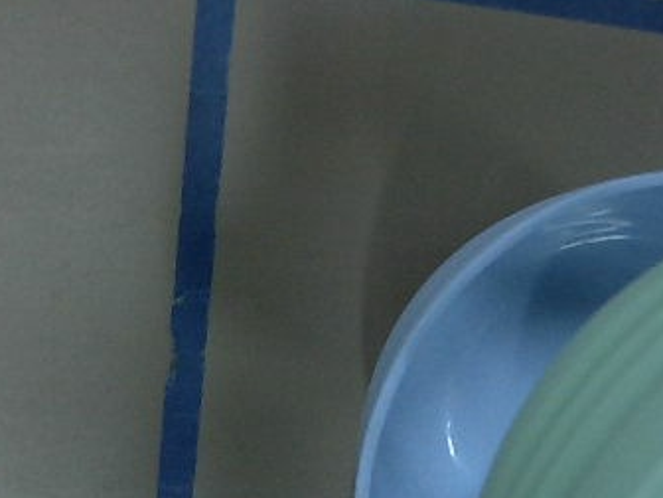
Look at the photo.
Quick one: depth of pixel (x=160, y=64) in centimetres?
about 25cm
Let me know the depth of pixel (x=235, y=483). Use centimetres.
about 28cm
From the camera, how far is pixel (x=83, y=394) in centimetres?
about 27cm
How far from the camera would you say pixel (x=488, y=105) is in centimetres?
about 27cm
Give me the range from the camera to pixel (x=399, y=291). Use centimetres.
about 28cm
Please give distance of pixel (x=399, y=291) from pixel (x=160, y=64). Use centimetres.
about 9cm
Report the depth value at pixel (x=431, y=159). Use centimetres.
about 27cm
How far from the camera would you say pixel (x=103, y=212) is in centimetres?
about 26cm
